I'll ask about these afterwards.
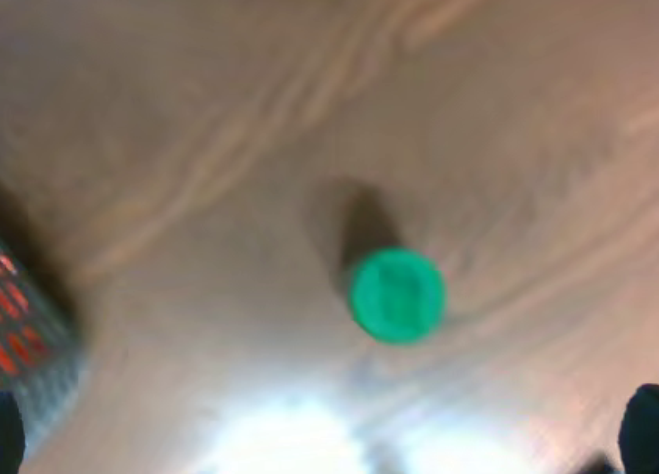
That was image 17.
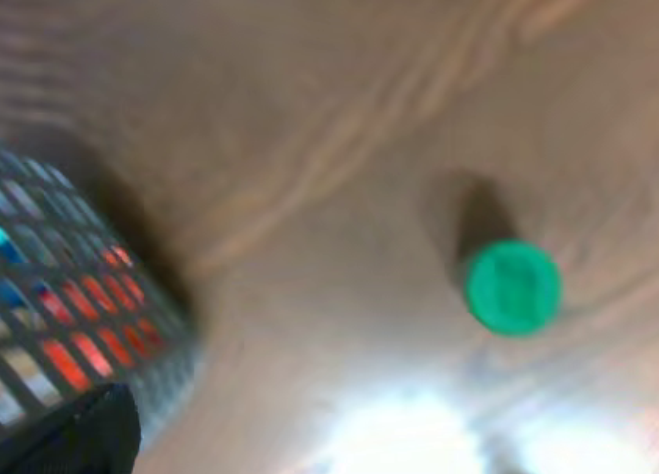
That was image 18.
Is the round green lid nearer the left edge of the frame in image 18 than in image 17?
no
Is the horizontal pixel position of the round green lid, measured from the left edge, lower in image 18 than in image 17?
no
